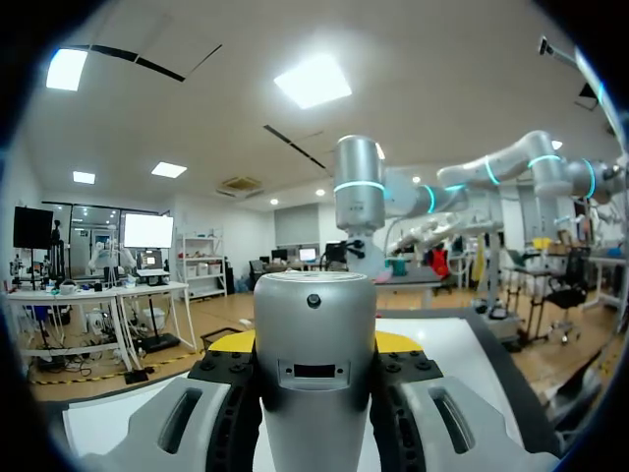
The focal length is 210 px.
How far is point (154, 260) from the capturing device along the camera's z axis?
5.846 feet

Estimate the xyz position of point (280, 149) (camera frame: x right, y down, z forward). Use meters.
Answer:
(-0.610, -1.469, 3.005)

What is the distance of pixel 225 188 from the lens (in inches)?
171.58

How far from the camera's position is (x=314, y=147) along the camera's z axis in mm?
2992

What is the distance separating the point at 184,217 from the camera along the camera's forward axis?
4219 millimetres

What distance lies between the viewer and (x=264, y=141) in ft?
8.801

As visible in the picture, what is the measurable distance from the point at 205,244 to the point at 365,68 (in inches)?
194.14

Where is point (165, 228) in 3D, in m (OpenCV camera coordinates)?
(-1.723, -0.166, 1.870)

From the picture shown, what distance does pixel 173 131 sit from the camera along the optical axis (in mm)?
1945

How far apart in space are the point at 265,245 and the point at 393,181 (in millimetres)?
5885

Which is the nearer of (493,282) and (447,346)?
(447,346)

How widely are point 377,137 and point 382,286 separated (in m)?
2.240

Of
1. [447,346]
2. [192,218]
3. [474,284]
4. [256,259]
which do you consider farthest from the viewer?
[256,259]

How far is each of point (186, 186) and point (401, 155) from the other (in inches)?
176.82

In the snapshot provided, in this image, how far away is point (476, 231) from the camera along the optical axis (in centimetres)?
156.9

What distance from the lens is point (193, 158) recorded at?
2.784 meters

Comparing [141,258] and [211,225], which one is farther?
[211,225]

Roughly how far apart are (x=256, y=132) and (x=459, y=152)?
11.108 feet

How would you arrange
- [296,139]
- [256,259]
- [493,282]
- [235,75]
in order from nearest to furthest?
[235,75] < [493,282] < [296,139] < [256,259]

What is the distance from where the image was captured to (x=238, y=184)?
13.842ft

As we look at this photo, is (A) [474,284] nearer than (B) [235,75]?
No

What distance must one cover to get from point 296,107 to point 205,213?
3823 millimetres

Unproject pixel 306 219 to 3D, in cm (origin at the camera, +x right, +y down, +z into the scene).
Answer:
(-36.4, -64.8, 569.1)
